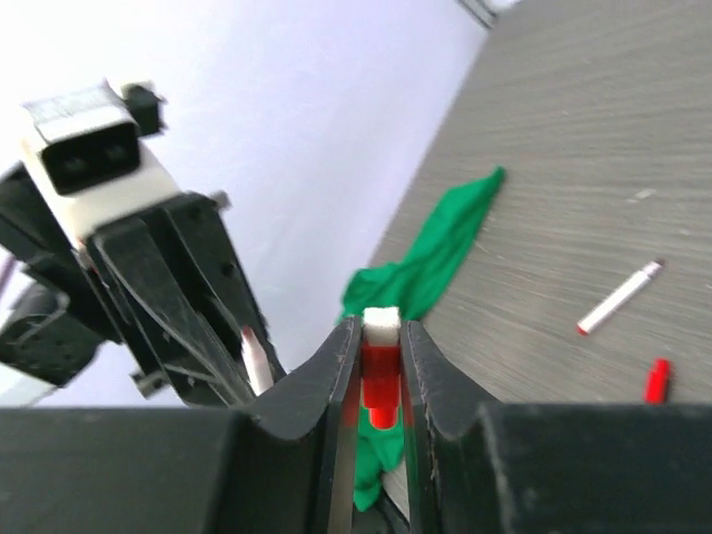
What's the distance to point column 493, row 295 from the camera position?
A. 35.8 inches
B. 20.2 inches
B

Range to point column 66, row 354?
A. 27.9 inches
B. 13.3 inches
B

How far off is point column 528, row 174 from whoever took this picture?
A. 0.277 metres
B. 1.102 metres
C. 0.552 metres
C

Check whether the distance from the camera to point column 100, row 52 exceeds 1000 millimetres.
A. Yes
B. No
B

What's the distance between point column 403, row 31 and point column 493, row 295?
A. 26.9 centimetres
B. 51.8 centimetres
B

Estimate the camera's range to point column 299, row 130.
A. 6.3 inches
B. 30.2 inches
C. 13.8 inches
B

